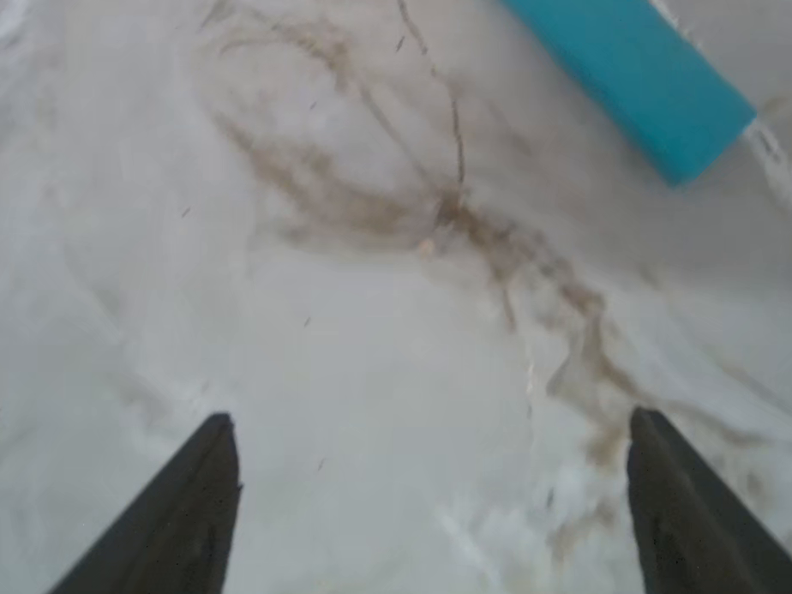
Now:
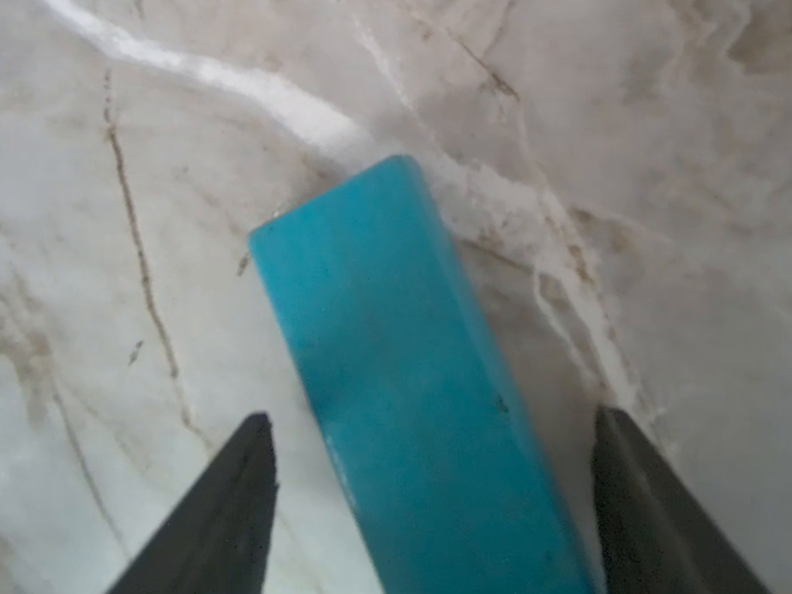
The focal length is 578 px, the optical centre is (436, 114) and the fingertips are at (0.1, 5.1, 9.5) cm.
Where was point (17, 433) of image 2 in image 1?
[329, 98]
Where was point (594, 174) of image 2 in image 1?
out of view
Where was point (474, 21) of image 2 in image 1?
out of view
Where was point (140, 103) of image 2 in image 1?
out of view
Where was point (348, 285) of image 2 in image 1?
out of view
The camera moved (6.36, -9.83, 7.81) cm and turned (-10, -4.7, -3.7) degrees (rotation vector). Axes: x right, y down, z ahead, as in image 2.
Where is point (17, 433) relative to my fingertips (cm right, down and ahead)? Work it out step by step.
Match in image 1: (329, 98)
Lens distortion: small
Without the rotation = (329, 98) rotated by (10, 4.7, 3.7) degrees = (380, -9)
Shift in y = -9 - 433 = -442 px
Pixels from centre = -9 - 114 = -123 px
Depth = (focal length × move down - pixels from centre × move ahead) / shift = (578 × (-9.83) - (-123) × 7.81) / (-442) = (-5681.74 - (-960.63)) / (-442) = -4721.11 / (-442) = 10.7 cm
Right of the camera ≈ -7.8 cm
Down from the camera ≈ 5.5 cm
From the fingertips = (right, down, depth) - fingertips = (-7.8, 5.5, 10.7) - (0.1, 5.1, 9.5) = (-7.9, 0.4, 1.2) cm
Between the fingers? no
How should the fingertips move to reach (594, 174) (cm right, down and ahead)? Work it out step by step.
Match in image 1: out of view, so can't triangulate
Depth ≈ 10.1 cm
Right of the camera = (x - centre x) × depth / focal length = (594 - 436) × 10.1 / 578 = 2.8 cm
Down from the camera = (y - centre y) × depth / focal length = (174 - 114) × 10.1 / 578 = 1.0 cm
From the fingertips = (right, down, depth) - fingertips = (2.8, 1.0, 10.1) - (0.1, 5.1, 9.5) = (2.7, -4.1, 0.6) cm
Between the fingers? no
